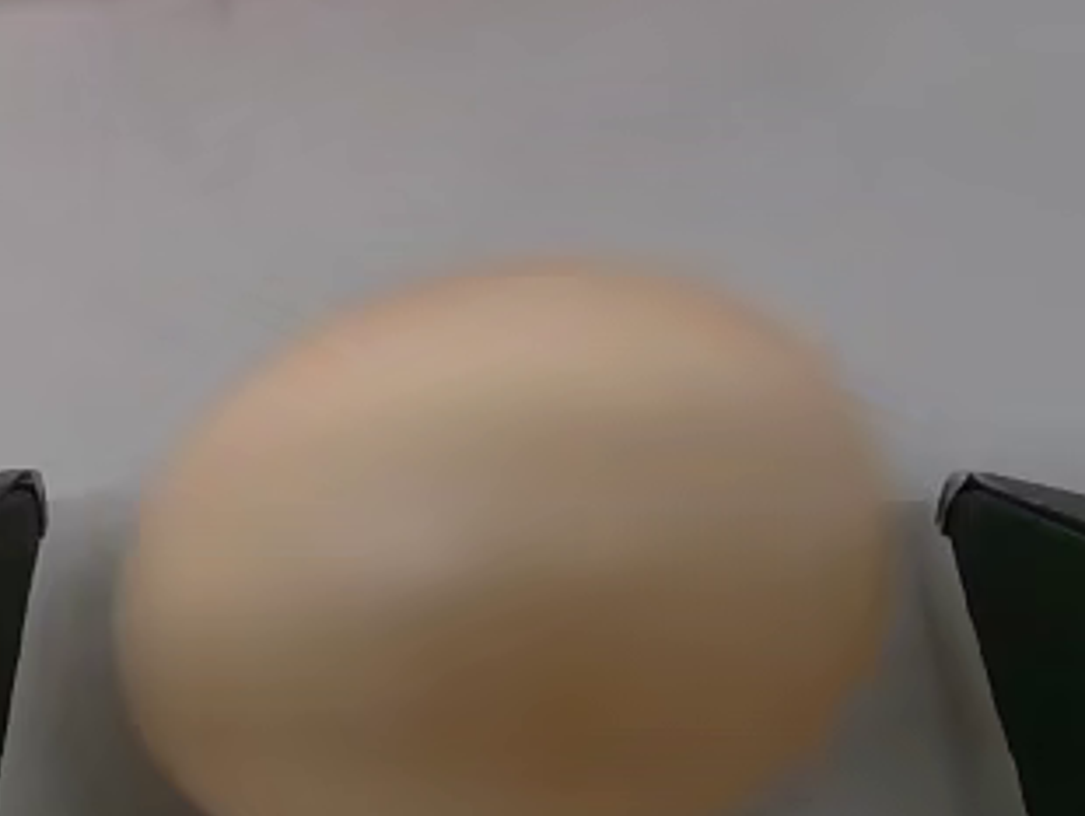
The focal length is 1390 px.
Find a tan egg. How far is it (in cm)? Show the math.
Position in the image: (509, 583)
Endpoints: (121, 657), (886, 504)
Apparent size = sqrt((886 - 121)^2 + (657 - 504)^2) = 780 px
True size ≈ 4.5 cm
Distance = focal length * true size / apparent size = 1390 * 4.5 / 780 = 8.0 cm
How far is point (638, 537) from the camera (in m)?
0.077
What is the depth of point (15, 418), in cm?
10.9
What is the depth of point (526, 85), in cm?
11.8
